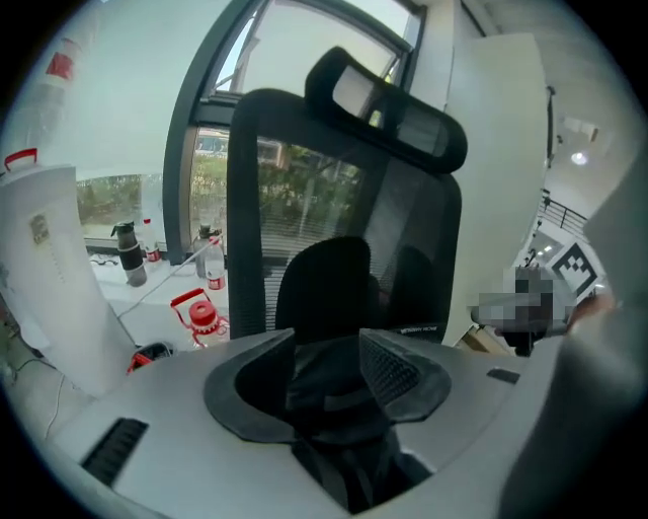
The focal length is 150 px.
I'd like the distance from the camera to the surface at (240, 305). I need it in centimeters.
about 15.4 cm
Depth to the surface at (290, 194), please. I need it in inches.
about 7.2 in
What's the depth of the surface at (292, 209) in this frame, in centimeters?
about 18.5 cm
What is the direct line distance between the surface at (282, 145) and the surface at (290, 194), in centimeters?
about 7.2 cm
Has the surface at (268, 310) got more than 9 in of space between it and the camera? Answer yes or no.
no
